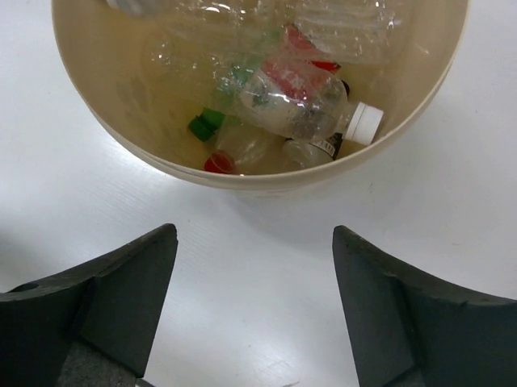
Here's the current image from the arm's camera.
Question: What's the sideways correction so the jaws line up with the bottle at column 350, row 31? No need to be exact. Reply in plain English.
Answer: The horizontal offset in the image from the tool tip to the bottle at column 350, row 31 is 8 cm to the right.

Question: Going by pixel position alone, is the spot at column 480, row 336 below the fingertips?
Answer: Yes.

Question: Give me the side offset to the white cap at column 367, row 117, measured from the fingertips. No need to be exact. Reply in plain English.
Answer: The arm's lateral step to align the jaws with the white cap at column 367, row 117 is 8 cm to the right.

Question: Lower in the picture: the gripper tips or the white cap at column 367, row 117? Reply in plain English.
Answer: The gripper tips are lower in the picture.

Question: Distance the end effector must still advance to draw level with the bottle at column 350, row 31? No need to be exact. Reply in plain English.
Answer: Along the gripper's pointing direction, the bottle at column 350, row 31 lies ahead of the fingertips by 20 cm.

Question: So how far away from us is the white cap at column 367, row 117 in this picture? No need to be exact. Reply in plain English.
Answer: The depth of the white cap at column 367, row 117 is 24 cm.

